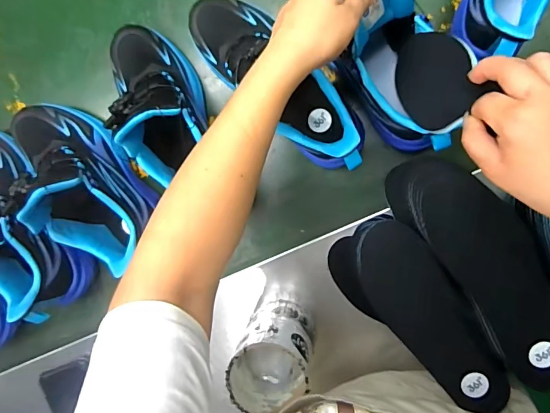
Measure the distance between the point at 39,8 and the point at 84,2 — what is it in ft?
0.213

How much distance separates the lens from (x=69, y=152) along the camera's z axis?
484 millimetres

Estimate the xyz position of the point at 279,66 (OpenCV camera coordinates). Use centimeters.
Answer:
(0.3, -10.3, 29.7)

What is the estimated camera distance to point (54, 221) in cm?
46.7

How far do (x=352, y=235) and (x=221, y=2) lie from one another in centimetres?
30.9

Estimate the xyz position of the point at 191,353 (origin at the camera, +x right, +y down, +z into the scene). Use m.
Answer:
(-0.051, 0.091, 0.255)

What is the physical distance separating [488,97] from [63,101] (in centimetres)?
51.4

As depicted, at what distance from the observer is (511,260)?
388 millimetres

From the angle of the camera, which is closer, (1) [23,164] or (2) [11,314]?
(2) [11,314]

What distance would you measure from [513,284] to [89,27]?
0.586m

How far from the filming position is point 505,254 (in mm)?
389

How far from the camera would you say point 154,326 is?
25.4 centimetres

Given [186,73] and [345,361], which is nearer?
[186,73]

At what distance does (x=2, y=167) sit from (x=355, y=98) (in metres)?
0.445

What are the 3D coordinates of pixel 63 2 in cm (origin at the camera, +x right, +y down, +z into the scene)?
(-27.4, -26.5, 53.9)

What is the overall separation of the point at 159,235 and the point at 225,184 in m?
0.054

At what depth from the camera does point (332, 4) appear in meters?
0.308

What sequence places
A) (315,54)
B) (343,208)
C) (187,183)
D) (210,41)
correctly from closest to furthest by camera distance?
1. (187,183)
2. (315,54)
3. (210,41)
4. (343,208)

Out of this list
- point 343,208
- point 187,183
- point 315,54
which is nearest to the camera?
point 187,183

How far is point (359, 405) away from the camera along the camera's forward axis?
0.279 m

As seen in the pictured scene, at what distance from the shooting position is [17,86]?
1.851 feet

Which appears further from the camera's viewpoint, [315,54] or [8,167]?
[8,167]

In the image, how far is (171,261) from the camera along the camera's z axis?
10.52 inches
